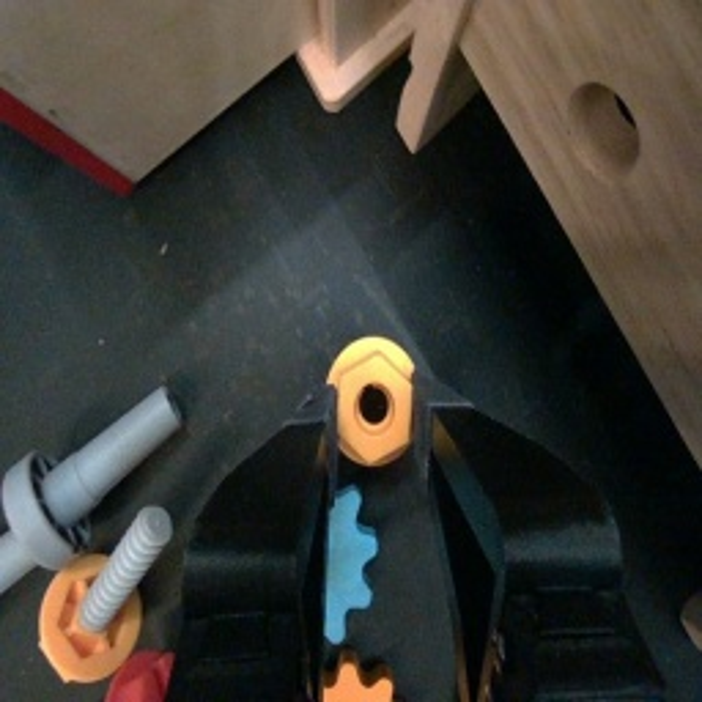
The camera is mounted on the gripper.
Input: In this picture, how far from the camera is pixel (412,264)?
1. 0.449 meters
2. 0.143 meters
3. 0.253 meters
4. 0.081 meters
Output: 2. 0.143 meters
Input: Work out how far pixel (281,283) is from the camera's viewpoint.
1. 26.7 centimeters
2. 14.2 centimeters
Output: 2. 14.2 centimeters
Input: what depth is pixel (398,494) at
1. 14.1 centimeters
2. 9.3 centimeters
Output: 1. 14.1 centimeters
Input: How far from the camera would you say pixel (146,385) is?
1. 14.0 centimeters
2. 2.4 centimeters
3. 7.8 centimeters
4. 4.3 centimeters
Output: 1. 14.0 centimeters
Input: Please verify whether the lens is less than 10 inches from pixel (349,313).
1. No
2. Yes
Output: 2. Yes
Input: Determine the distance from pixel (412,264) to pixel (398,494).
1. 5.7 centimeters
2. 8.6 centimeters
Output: 1. 5.7 centimeters
